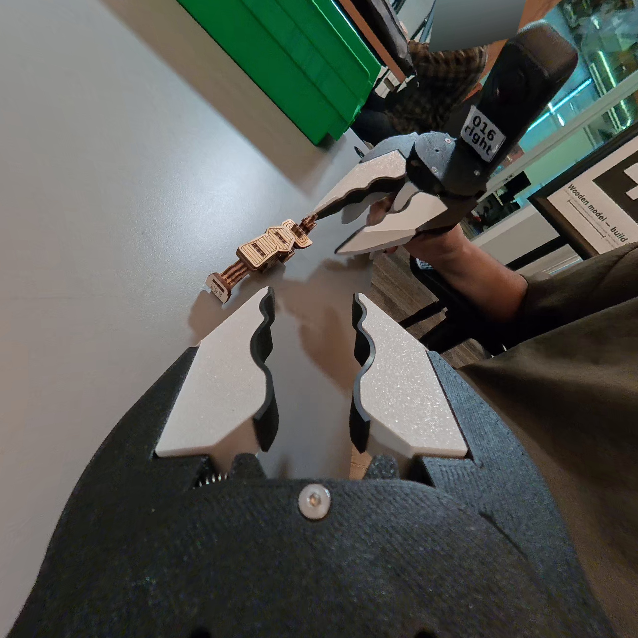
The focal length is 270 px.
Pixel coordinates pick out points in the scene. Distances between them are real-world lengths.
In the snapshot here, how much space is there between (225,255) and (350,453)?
15.7 cm

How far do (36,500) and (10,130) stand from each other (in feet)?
0.556

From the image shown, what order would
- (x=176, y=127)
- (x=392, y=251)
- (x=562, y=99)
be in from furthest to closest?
(x=562, y=99)
(x=392, y=251)
(x=176, y=127)

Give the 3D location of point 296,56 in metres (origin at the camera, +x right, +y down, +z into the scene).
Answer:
(-0.026, -0.305, 0.312)

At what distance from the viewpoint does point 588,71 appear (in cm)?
397.9

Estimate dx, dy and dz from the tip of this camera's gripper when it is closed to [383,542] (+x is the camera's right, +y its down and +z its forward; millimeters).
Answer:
(11, 52, -108)

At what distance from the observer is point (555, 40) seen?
6.28 inches

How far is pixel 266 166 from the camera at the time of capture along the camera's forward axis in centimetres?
27.2

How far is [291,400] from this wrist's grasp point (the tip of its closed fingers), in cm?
6.8

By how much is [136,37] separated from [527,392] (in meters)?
0.473

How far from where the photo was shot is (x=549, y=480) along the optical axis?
0.203 metres

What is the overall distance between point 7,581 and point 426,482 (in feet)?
0.399

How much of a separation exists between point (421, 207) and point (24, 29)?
11.06 inches

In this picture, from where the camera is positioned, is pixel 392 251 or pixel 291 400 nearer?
pixel 291 400

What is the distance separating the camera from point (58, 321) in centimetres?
11.1

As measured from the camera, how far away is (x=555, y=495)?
0.195 m

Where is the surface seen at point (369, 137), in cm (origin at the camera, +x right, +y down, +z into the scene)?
(32.4, -116.4, 171.2)

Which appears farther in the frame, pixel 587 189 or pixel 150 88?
pixel 587 189

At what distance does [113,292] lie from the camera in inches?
5.09

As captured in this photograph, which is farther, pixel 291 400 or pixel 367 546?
pixel 291 400

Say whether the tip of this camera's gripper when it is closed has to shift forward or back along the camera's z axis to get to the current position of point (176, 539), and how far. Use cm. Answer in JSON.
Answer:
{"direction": "back", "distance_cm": 10.7}

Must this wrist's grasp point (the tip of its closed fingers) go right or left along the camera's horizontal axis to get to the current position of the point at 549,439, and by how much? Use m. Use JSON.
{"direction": "right", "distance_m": 0.192}

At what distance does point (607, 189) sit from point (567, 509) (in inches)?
25.15

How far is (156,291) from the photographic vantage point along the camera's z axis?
14.2 cm

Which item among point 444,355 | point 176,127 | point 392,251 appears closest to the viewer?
point 176,127

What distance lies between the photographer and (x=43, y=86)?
15.4 centimetres

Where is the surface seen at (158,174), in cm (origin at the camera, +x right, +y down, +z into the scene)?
(-10.7, -9.7, 17.9)
